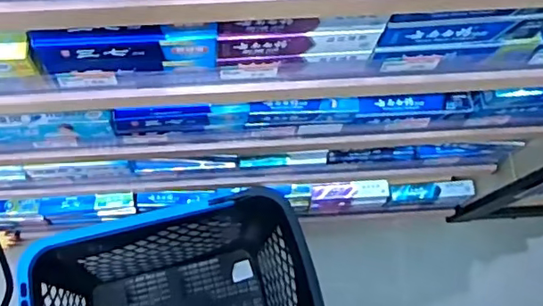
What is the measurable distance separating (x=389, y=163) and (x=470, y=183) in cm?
33.1

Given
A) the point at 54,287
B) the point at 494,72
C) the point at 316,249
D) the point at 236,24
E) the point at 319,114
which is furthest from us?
the point at 316,249

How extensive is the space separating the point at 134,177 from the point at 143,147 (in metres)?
0.239

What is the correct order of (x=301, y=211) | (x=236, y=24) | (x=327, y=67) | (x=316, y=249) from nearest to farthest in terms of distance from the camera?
1. (x=236, y=24)
2. (x=327, y=67)
3. (x=301, y=211)
4. (x=316, y=249)

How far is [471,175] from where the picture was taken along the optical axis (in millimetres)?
1551

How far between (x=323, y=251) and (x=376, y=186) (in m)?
0.353

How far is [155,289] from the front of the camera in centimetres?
154.0

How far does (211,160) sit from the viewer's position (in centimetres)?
125.8

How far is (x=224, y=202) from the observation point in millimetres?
1150

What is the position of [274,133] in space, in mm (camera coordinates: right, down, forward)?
(3, -36, 1074)

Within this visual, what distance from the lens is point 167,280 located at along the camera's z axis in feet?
5.092

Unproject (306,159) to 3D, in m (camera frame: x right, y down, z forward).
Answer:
(0.078, 0.016, 1.313)

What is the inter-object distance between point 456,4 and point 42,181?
0.939 metres

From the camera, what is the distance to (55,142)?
1.006m

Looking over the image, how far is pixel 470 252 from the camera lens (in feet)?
6.311

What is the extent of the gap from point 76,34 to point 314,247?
121.6cm

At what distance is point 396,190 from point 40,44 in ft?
3.542

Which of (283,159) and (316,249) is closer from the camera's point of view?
(283,159)

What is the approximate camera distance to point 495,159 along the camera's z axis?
4.757 feet

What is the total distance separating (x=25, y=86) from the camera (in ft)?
2.557

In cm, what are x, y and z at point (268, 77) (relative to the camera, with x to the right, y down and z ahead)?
(-0.6, -10.9, 82.2)

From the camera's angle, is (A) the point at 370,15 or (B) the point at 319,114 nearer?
(A) the point at 370,15

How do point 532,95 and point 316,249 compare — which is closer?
point 532,95
